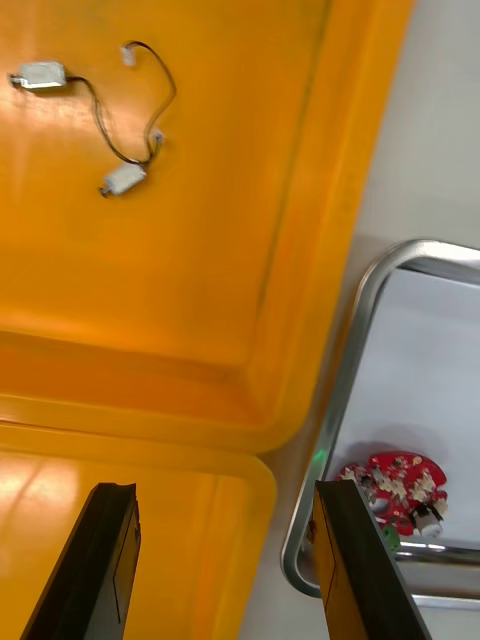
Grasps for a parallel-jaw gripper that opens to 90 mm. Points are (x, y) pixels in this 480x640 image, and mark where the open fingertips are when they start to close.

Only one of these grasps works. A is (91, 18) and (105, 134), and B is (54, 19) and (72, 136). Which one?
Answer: B

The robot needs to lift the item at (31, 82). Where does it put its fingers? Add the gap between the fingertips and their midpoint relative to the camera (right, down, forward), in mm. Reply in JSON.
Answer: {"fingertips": [[41, 44], [51, 115]], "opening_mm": 34, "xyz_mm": [-97, -122, 206]}

